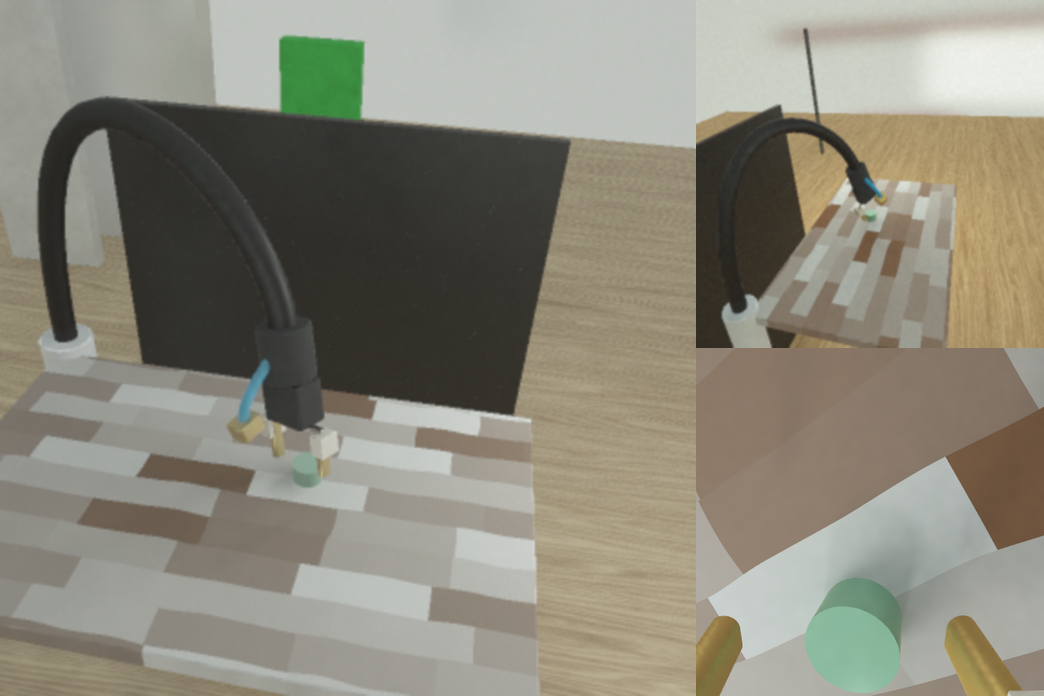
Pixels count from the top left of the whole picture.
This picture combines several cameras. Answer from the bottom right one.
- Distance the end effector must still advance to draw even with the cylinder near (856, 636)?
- 0.5 centimetres
